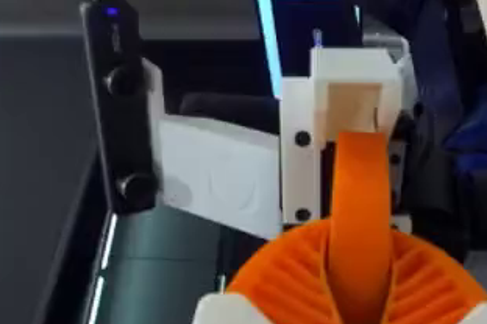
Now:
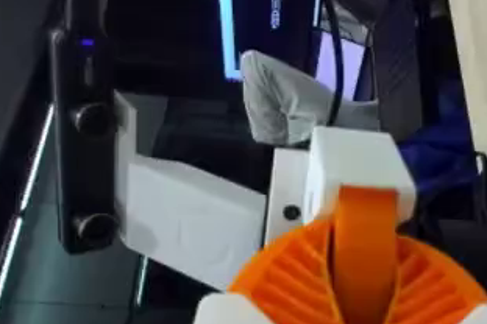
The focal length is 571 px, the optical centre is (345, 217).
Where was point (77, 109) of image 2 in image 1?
[108, 74]
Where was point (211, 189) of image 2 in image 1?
[234, 135]
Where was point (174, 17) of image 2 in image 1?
[226, 68]
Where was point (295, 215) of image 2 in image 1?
[309, 140]
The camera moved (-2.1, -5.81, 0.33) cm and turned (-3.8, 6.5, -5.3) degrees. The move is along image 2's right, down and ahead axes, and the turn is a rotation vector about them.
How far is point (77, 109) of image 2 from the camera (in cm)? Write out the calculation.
Same point in image 1: (108, 74)
Lens distortion: small
Corrected for the turn = (108, 74) rotated by (3.8, -6.5, 5.3) degrees = (39, -3)
Disparity in y = -3 - 109 = -112 px
Pixels from centre = -3 - 217 = -220 px
Depth = (focal length × move down - pixels from centre × move ahead) / disparity = (571 × (-5.81) - (-220) × 0.33) / (-112) = (-3317.51 - (-72.6)) / (-112) = -3244.91 / (-112) = 29.0 cm
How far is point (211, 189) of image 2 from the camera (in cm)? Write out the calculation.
Same point in image 1: (234, 135)
Lens distortion: small
Corrected for the turn = (234, 135) rotated by (3.8, -6.5, 5.3) degrees = (173, 80)
Disparity in y = 80 - 189 = -109 px
Pixels from centre = 80 - 217 = -137 px
Depth = (focal length × move down - pixels from centre × move ahead) / disparity = (571 × (-5.81) - (-137) × 0.33) / (-109) = (-3317.51 - (-45.21)) / (-109) = -3272.3 / (-109) = 30.0 cm
